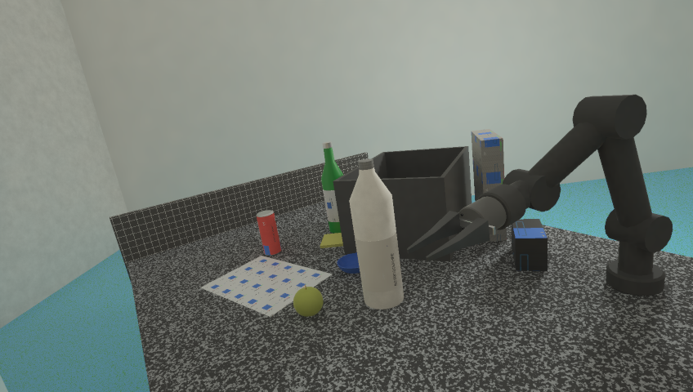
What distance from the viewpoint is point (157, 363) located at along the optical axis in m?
0.720

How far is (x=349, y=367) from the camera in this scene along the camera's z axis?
0.635 metres

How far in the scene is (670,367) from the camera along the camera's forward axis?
0.539 meters

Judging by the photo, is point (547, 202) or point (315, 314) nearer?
point (547, 202)

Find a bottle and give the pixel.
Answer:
(376, 239)

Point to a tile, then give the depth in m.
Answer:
(332, 240), 1.175 m

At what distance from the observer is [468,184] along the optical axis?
1.221 m

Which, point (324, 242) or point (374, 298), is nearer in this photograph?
point (374, 298)

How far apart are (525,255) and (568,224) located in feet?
6.678

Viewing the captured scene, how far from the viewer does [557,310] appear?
698 mm

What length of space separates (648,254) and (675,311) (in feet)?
0.339

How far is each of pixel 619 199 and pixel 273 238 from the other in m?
0.858

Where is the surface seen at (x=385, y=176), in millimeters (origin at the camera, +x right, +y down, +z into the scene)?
(140, -69, 1352)

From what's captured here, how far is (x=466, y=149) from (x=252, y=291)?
0.767m

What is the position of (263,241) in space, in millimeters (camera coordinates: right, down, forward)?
(-253, 138, 1138)

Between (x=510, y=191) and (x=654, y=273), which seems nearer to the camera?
(x=510, y=191)

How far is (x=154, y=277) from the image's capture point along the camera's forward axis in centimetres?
112.2

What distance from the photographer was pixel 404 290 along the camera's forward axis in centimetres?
84.6

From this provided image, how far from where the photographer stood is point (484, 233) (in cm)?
59.5

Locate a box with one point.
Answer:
[529,245]
